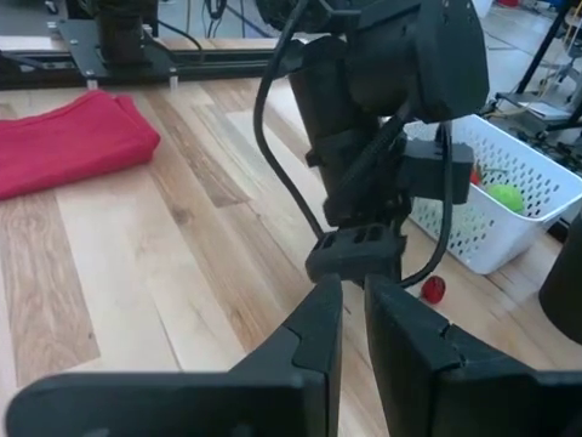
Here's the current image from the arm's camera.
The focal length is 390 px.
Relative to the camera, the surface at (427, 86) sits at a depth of 205mm.
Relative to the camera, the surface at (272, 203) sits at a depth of 421mm.
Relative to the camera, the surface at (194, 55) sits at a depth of 631mm.
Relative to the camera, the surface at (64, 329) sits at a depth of 279mm.
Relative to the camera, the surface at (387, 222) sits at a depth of 269mm.
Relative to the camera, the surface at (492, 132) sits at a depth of 473mm.
